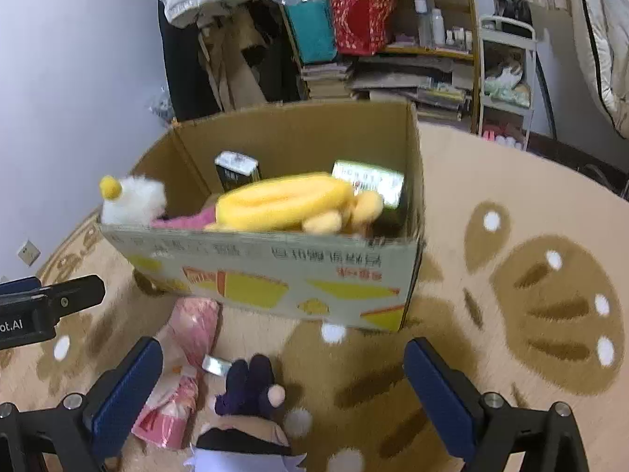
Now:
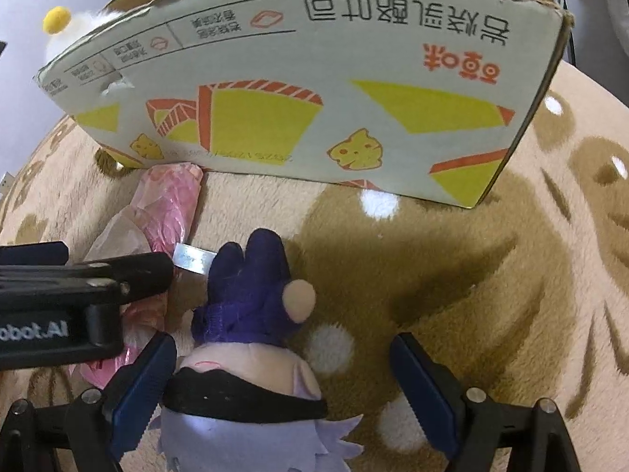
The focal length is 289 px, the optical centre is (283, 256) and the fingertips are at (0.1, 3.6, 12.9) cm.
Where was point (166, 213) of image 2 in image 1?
[196, 336]
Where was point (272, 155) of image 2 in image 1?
[263, 303]
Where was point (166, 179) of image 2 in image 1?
[195, 312]
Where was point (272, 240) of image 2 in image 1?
[264, 361]
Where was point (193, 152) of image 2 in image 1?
[212, 294]
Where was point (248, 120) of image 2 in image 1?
[247, 288]
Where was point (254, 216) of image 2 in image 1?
[253, 338]
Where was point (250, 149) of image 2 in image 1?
[249, 299]
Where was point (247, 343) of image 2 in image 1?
[248, 415]
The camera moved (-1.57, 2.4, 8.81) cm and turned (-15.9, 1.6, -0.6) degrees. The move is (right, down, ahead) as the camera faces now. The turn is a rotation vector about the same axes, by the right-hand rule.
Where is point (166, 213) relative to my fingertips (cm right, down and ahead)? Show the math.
In image 1: (196, 336)
Lens distortion: too large to triangulate
Depth by eye ≈ 14.3 cm
Right of the camera ≈ -6.1 cm
Down from the camera ≈ -2.3 cm
From the fingertips = (right, down, depth) − fingertips = (-6.1, -2.3, 14.3) − (0.1, 3.6, 12.9) = (-6.2, -5.9, 1.4) cm
Would closing now pinch that exact spot? no
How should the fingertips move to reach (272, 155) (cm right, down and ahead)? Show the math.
In image 1: (263, 303)
Lens distortion: too large to triangulate
Depth by eye ≈ 13.7 cm
Right of the camera ≈ -0.5 cm
Down from the camera ≈ -5.0 cm
From the fingertips = (right, down, depth) − fingertips = (-0.5, -5.0, 13.7) − (0.1, 3.6, 12.9) = (-0.6, -8.6, 0.8) cm
Would closing now pinch that exact spot? no
